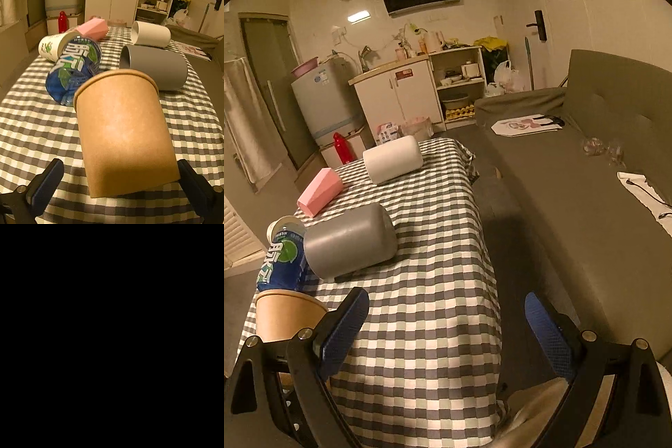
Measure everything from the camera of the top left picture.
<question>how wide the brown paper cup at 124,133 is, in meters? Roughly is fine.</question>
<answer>~0.07 meters.</answer>
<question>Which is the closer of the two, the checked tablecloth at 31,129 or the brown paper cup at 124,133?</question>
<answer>The brown paper cup.</answer>
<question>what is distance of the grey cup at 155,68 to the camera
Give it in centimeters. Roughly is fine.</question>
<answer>~18 centimeters.</answer>
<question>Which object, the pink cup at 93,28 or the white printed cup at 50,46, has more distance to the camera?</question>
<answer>The pink cup.</answer>
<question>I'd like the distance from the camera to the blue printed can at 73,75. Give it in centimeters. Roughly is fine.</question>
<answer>~14 centimeters.</answer>
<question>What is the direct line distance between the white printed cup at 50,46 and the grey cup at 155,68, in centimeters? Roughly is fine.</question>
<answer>~19 centimeters.</answer>
